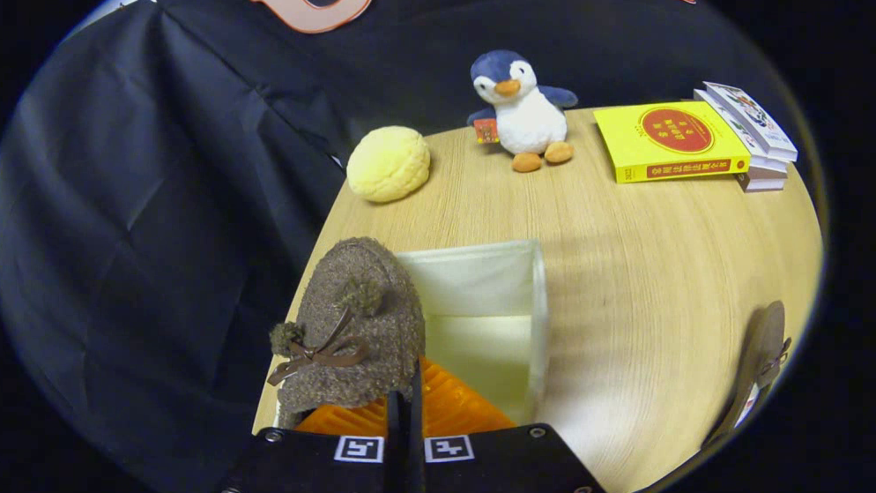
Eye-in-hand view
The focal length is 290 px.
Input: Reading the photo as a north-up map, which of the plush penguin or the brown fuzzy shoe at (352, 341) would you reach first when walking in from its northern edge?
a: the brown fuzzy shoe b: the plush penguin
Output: b
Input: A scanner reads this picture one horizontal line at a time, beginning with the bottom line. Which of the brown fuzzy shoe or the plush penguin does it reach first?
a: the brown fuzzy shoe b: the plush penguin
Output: a
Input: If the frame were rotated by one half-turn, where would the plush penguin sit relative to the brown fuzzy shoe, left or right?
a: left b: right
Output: a
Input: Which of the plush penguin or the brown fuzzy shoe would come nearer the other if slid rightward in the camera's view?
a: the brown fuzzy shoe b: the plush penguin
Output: a
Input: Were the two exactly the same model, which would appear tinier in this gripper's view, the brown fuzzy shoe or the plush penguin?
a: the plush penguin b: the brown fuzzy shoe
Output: a
